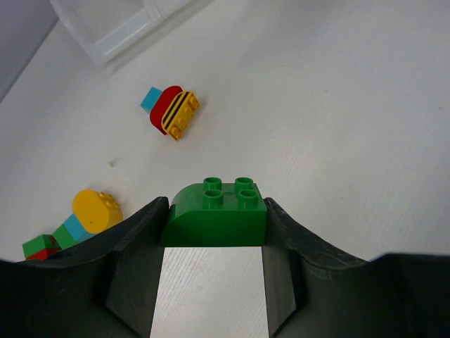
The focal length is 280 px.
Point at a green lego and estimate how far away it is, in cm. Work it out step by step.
Location: (211, 214)
Edges: (169, 212), (266, 212)
Apparent size = 266 - 169 = 97 px
Actual size ≈ 4.3 cm
Distance = focal length × actual size / apparent size = 280 × 4.3 / 97 = 12.4 cm
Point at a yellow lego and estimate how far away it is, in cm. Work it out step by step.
Location: (177, 117)
Edges: (167, 133), (192, 92)
Apparent size = √((192 - 167)² + (133 - 92)²) = 48 px
Actual size ≈ 6.3 cm
Distance = focal length × actual size / apparent size = 280 × 6.3 / 48 = 36.8 cm
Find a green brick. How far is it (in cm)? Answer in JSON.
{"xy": [41, 242], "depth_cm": 34.6}
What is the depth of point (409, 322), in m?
0.035
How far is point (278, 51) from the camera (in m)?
0.380
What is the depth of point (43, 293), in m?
0.051
